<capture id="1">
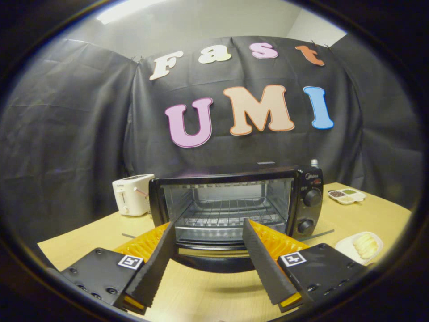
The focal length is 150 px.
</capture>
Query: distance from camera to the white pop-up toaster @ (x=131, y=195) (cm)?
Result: 45.9
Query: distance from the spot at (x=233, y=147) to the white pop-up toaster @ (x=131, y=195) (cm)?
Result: 53.1
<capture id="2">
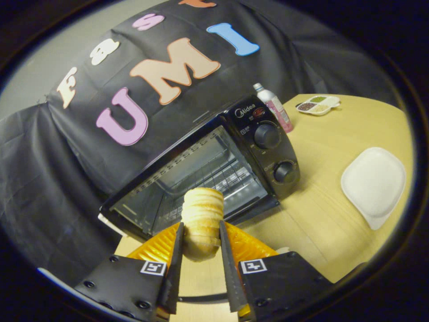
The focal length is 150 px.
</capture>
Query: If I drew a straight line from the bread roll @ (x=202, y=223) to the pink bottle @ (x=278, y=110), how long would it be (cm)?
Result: 40.5
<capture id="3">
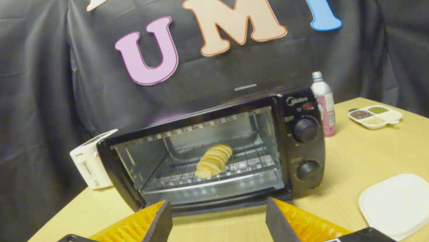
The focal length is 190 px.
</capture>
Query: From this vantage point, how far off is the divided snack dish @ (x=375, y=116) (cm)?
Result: 42.2
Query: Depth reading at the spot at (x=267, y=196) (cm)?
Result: 27.5
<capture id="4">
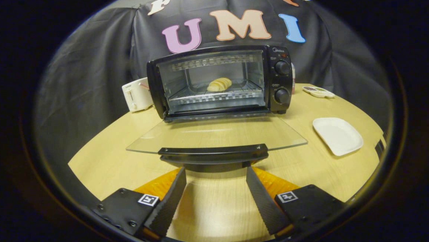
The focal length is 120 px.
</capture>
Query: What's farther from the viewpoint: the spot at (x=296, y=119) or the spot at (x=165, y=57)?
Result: spot at (x=296, y=119)
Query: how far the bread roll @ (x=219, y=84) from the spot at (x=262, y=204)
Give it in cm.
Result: 29.4
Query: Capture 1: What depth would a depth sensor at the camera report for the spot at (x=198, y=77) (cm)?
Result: 76.4
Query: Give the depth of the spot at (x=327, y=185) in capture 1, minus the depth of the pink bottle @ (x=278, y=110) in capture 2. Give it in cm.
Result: 24.1
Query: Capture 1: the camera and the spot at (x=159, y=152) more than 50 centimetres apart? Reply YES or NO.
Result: YES
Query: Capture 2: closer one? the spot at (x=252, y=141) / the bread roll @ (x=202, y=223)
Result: bread roll @ (x=202, y=223)
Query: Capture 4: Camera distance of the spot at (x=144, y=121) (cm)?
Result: 37.3
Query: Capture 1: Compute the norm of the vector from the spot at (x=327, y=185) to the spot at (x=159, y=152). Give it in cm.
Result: 100.5
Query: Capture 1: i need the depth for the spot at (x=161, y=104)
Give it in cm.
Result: 82.3
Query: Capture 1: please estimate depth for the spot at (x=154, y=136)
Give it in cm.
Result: 83.3
